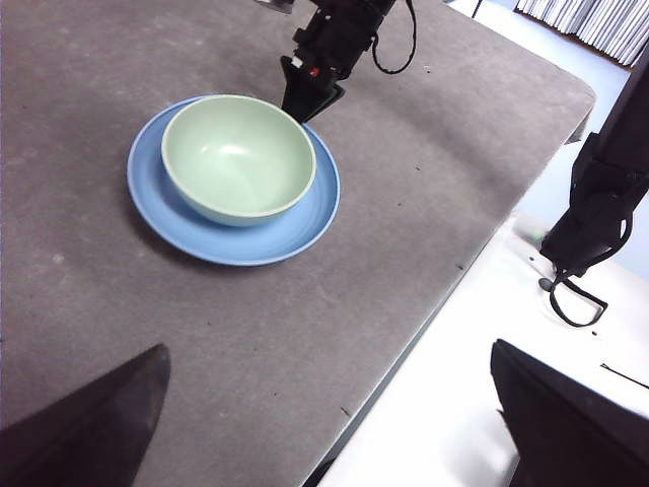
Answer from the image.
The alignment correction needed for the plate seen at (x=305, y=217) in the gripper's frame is 2.9 centimeters left and 7.3 centimeters down.
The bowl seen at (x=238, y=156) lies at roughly 50.0 centimeters from the camera.
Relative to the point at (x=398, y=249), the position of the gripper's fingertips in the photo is lower.
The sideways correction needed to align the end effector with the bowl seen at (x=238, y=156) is 10.3 centimeters left.
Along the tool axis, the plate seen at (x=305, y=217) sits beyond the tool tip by 35.9 centimeters.
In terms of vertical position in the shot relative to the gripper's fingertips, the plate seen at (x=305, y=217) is further up.
